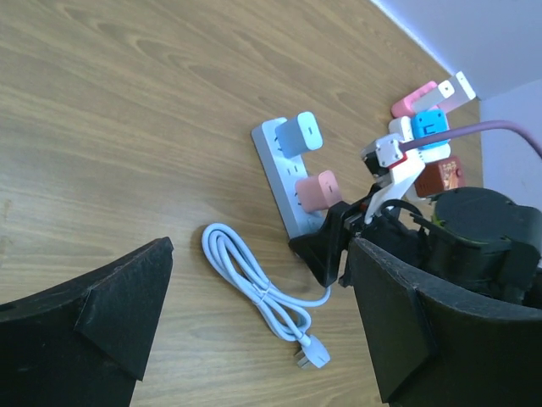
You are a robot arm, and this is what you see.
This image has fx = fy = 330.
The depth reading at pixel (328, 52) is five hundred seventeen millimetres.
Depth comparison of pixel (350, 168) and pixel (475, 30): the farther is pixel (475, 30).
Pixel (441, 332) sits seventy-one millimetres from the camera.
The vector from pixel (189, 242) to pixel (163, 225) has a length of thirty-two millimetres.
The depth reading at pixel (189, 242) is three hundred forty-one millimetres.
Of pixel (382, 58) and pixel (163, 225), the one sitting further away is pixel (382, 58).
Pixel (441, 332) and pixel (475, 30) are eight hundred twenty-eight millimetres apart.
